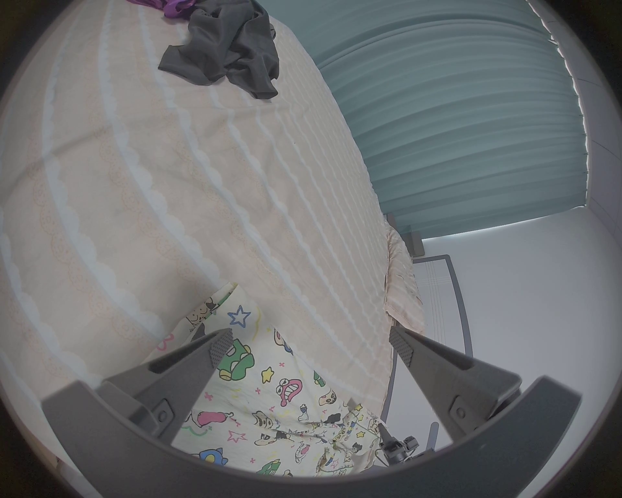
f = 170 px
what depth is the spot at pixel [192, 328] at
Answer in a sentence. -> It's 13.1 cm away.
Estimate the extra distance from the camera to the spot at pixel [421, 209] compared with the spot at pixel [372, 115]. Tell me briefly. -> Estimated 36.6 cm.
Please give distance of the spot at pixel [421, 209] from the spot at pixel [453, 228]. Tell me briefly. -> Approximately 37.1 cm.
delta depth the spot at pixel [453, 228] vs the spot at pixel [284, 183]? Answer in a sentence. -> It's 99.6 cm deeper.
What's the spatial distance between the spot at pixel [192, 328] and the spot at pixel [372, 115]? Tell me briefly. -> roughly 147.0 cm
